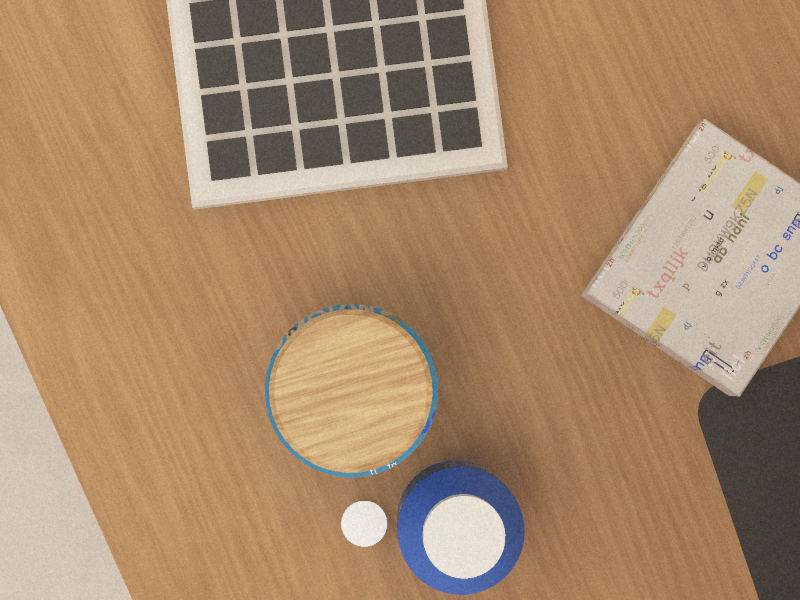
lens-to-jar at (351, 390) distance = 28.5 in
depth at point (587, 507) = 33.5 in
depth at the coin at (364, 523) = 33.4 in
